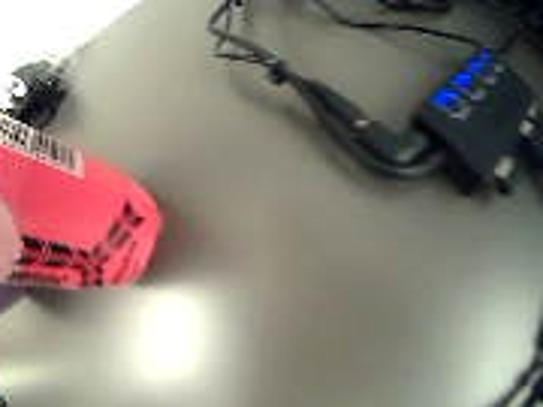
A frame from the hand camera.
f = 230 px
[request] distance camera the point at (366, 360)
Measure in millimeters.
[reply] 67 millimeters
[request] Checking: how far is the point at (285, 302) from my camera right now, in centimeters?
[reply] 8.2 centimeters
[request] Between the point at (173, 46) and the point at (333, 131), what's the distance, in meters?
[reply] 0.167 meters
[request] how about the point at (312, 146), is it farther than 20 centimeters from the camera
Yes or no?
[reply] No
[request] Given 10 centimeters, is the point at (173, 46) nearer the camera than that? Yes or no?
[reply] No
